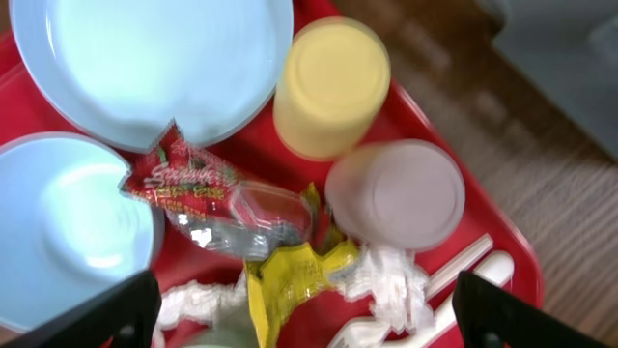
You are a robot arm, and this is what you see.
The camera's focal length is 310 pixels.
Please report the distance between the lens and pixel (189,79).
About 233 mm from the camera.
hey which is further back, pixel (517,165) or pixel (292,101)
Farther: pixel (517,165)
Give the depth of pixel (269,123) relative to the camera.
240 mm, roughly.
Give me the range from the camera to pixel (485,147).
Close to 249 mm.
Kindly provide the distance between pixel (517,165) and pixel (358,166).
160 mm or so.
